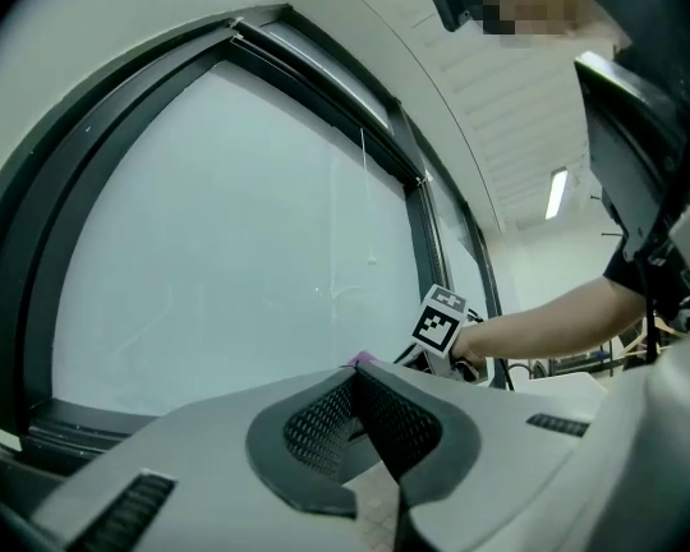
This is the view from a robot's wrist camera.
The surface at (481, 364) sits 25.6 cm from the camera.
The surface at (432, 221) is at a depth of 67.0 cm.
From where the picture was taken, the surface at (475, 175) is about 180.2 cm away.
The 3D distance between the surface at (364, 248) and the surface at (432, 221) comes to 36.8 cm.
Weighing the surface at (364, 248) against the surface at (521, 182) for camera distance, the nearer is the surface at (364, 248).
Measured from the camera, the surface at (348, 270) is 41.5 cm away.
